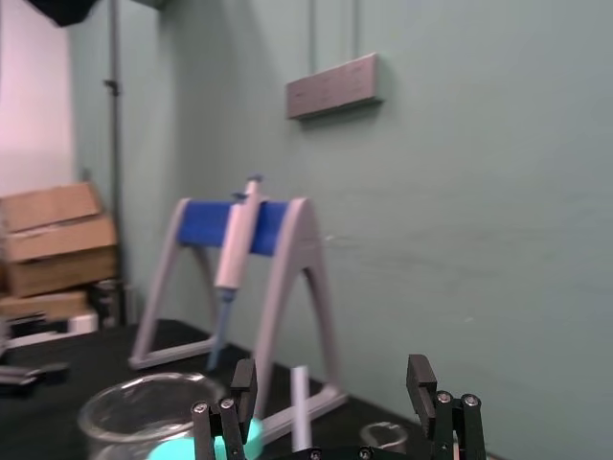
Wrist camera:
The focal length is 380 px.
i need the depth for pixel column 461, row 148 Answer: about 671 millimeters
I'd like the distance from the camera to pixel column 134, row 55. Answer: about 1617 millimeters
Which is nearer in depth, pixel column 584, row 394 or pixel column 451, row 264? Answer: pixel column 584, row 394
